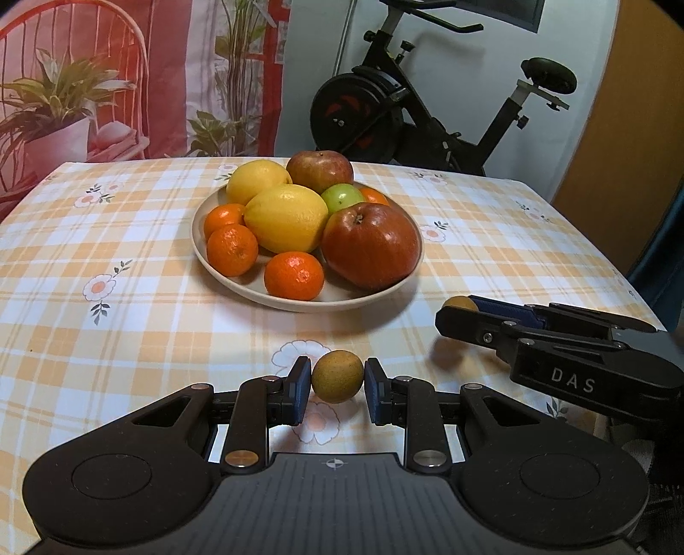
1. Please report the distance between the lens and pixel (382, 326).
Options: 39cm | 13cm | 23cm | 66cm
23cm
2. What distance is pixel (269, 318) from the camera at?
Options: 46cm | 206cm | 97cm | 22cm
22cm
3. Give the depth of pixel (213, 327) relative to the camera.
Options: 20cm | 43cm | 10cm
20cm
4. Need the closer of pixel (509, 437) and pixel (128, 305) to the camera.
Options: pixel (128, 305) | pixel (509, 437)
pixel (509, 437)
5. So how far is pixel (157, 292) from pixel (382, 326)?
Options: 28cm | 17cm
17cm
6. What's the depth to pixel (157, 292)?
Options: 13cm | 64cm | 22cm | 37cm
22cm
7. Between pixel (128, 305) and pixel (269, 318), what's the distance?
Options: 11cm | 7cm
11cm
8. Say the depth of pixel (349, 171).
Options: 69cm | 45cm | 29cm
29cm
